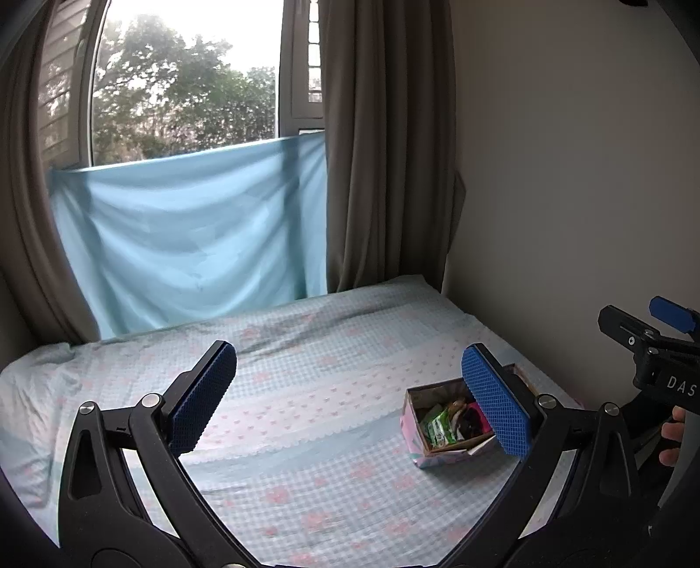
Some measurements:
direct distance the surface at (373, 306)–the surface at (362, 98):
729 mm
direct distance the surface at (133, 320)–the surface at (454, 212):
1515 mm
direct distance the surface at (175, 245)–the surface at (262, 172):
462 mm
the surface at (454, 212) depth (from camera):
1068 mm
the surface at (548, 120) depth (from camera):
553 mm
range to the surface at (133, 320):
918 mm
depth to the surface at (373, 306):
970 mm
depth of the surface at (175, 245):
922 mm
